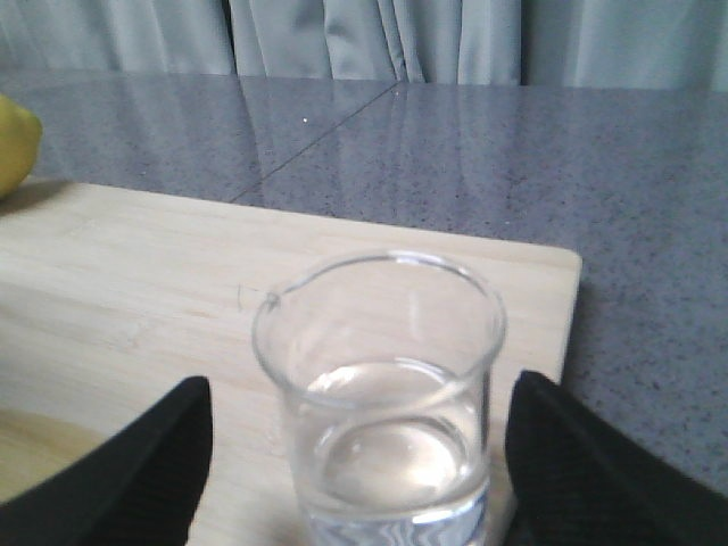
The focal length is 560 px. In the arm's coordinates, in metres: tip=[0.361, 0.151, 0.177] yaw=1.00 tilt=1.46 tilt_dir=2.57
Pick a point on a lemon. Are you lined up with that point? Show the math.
Lemon: at (21, 130)
Where the gripper would land, going straight down: (385, 525)
Gap right in the picture: about -0.186 m
Gap up in the picture: about 0.223 m
Picture right, in the arm's axes = (cos(yaw), sin(yaw)) = (cos(1.00), sin(1.00)) = (0.540, 0.841)
Picture up, in the arm's axes = (-sin(yaw), cos(yaw)) = (-0.841, 0.540)
Move = gap right * picture right + gap up * picture up = -0.186 * (0.540, 0.841) + 0.223 * (-0.841, 0.540) = (-0.288, -0.036) m
Target = tip + move = (0.361, 0.151) + (-0.288, -0.036) = (0.073, 0.115) m
Length of the move = sqrt((-0.288)^2 + (-0.036)^2) = 0.290 m
Lined up (within 0.02 m)? 0.290 >= 0.02, so no
